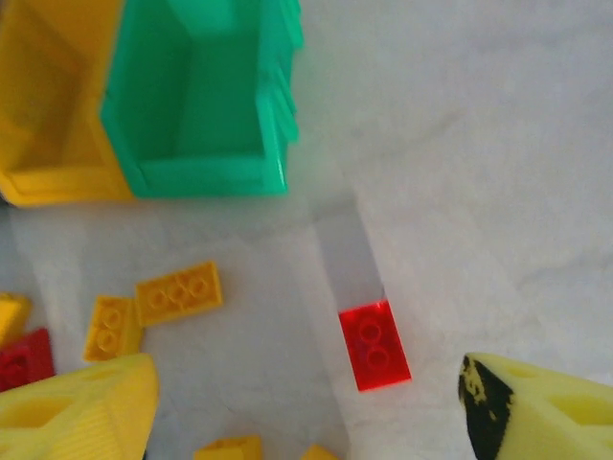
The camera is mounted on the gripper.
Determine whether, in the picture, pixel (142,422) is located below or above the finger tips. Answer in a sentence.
In the picture, pixel (142,422) is below the finger tips.
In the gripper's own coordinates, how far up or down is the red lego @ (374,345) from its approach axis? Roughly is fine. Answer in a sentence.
For the arm to point straight at the red lego @ (374,345), its up/down shift in the gripper's frame is 9 cm down.
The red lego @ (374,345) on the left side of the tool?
no
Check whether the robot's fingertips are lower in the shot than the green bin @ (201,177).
Yes.
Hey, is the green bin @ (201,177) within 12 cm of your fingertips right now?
no
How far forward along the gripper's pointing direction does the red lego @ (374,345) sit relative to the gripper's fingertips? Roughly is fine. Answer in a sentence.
The gripper's remaining advance to be level with the red lego @ (374,345) is 10 cm.
